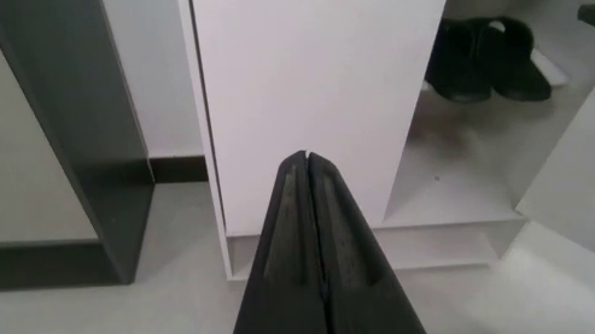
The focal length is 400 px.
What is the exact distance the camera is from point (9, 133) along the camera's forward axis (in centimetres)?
35.9

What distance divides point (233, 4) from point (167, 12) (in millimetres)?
264

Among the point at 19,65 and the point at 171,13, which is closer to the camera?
the point at 19,65

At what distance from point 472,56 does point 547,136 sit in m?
0.13

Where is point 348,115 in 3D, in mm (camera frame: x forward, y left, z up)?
(390, -48, 50)

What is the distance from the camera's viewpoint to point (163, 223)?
650 millimetres

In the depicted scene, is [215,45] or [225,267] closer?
[215,45]

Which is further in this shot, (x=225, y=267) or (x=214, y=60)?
(x=225, y=267)

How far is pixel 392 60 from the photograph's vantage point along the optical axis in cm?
35.6

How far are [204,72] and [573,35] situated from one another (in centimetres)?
39.7

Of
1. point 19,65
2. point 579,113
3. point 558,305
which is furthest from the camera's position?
point 558,305

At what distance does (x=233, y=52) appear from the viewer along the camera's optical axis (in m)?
0.33

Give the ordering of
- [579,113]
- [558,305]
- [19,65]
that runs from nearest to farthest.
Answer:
1. [19,65]
2. [579,113]
3. [558,305]

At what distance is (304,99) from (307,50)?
0.161 feet

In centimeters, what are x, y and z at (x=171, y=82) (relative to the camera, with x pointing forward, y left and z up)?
(59.1, 19.1, 12.8)

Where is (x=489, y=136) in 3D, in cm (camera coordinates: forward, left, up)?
(61.0, -28.7, 4.5)

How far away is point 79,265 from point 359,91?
1.542 feet

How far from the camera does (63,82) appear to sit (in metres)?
0.40

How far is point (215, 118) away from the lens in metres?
0.37

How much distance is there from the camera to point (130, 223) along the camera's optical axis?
1.885 ft

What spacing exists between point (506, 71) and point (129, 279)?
1.800 feet

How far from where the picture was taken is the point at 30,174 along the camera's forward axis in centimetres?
39.6

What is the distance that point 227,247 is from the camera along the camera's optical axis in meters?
0.51
